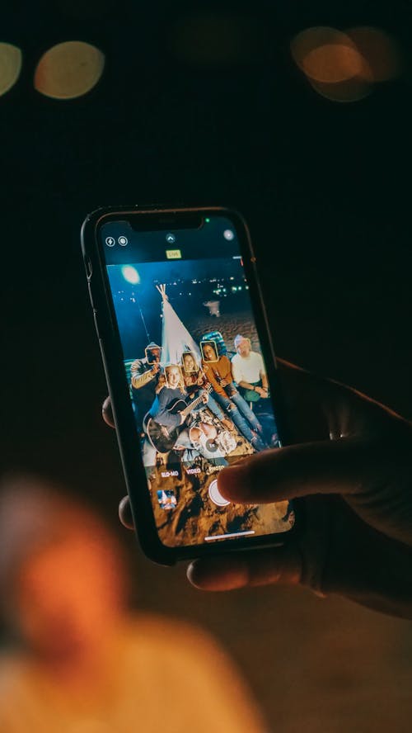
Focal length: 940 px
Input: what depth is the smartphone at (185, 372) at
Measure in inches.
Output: 16.0 inches
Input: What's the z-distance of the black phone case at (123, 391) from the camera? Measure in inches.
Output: 15.4 inches
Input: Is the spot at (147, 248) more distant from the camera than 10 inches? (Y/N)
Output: Y
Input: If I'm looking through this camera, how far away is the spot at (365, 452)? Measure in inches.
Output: 15.9 inches
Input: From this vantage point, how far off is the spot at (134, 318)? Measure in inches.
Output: 15.9 inches
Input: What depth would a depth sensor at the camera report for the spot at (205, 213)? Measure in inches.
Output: 16.7 inches
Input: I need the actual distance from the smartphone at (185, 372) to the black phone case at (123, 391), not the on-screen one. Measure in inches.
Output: 1.2 inches
